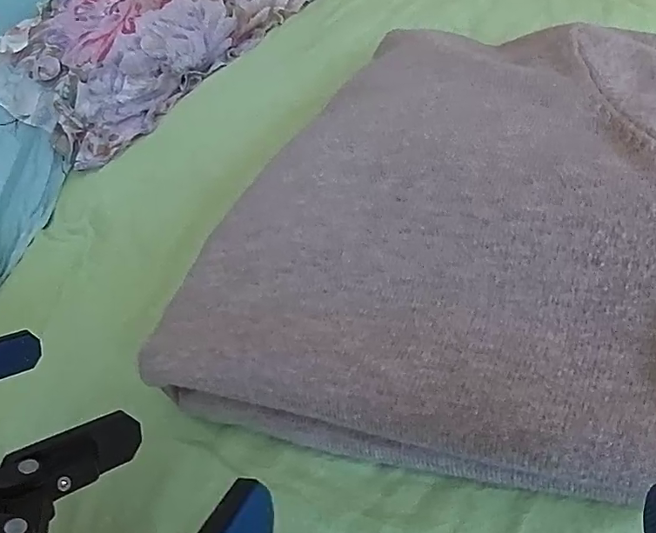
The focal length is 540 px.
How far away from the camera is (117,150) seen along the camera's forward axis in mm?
605

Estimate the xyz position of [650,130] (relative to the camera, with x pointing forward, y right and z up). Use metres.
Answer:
(0.198, 0.134, 0.064)

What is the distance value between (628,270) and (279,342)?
126 millimetres

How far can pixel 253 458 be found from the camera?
21.2 cm

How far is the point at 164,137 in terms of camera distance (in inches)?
22.22

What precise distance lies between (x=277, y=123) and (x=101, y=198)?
21.4 cm

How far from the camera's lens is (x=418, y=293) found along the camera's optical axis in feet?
0.617

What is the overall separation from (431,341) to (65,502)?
7.51 inches

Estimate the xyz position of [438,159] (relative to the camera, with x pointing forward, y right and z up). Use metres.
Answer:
(0.228, 0.046, 0.047)

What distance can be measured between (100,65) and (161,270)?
38.0cm

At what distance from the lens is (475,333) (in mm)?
172

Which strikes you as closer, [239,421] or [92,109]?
[239,421]

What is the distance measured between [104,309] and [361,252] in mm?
212

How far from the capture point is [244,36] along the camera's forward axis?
675 mm

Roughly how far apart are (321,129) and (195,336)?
12.5cm

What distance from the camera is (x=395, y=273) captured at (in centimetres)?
19.6

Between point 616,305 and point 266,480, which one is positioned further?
point 266,480

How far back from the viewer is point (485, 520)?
0.536ft

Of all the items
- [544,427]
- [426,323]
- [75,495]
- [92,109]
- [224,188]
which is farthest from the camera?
[92,109]

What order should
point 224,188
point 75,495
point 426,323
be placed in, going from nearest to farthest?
point 426,323 < point 75,495 < point 224,188

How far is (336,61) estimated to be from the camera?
49.1cm

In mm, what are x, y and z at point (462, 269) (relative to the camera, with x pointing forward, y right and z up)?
(188, 48, -1)

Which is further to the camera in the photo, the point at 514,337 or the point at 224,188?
the point at 224,188
